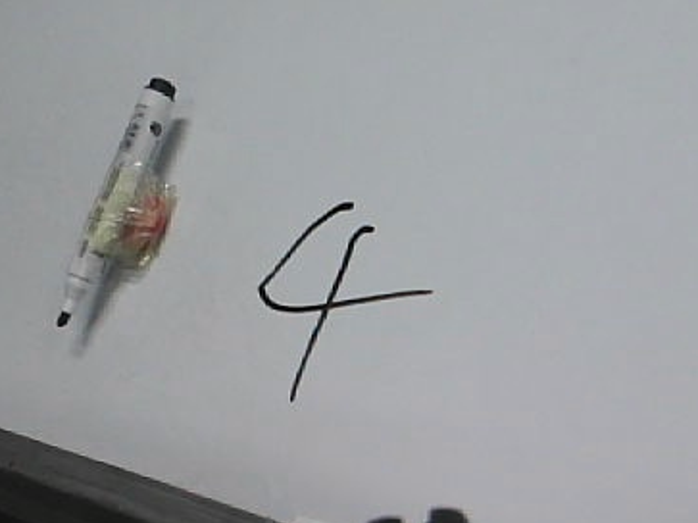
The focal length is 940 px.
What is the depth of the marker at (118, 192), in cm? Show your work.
Actual span: about 13.2 cm
Endpoints: (62, 325), (166, 81)
Apparent span = sqrt((166 - 62)^2 + (325 - 81)^2) = 265 px
Depth = focal length * actual span / apparent span = 940 * 13.2 / 265 = 46.8 cm
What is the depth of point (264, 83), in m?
0.460
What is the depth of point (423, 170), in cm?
38.9
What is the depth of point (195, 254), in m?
0.448
